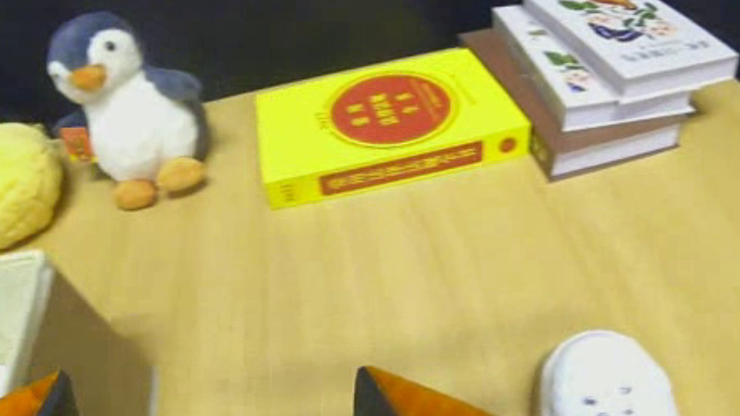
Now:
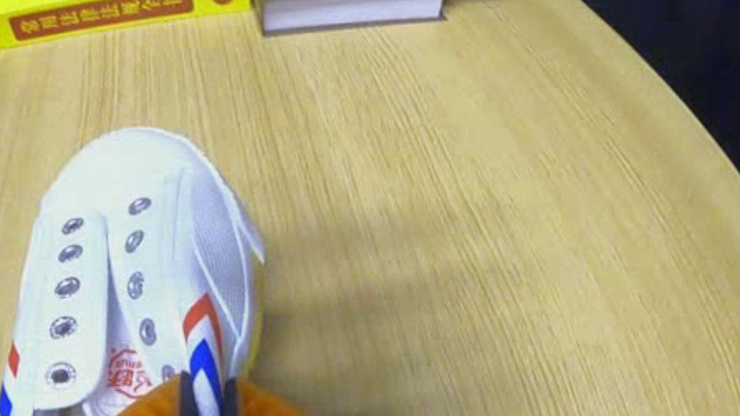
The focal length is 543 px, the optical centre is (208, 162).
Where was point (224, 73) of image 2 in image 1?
[531, 222]
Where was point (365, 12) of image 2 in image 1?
[624, 150]
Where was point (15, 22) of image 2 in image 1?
[325, 180]
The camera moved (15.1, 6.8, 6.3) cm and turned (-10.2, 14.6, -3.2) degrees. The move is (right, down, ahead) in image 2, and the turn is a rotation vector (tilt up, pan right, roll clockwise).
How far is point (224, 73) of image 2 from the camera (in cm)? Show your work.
Same point in image 1: (531, 222)
Lens distortion: too large to triangulate
Depth ≈ 38.9 cm
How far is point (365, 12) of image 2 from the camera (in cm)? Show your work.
Same point in image 1: (624, 150)
Lens distortion: too large to triangulate
Depth ≈ 41.0 cm
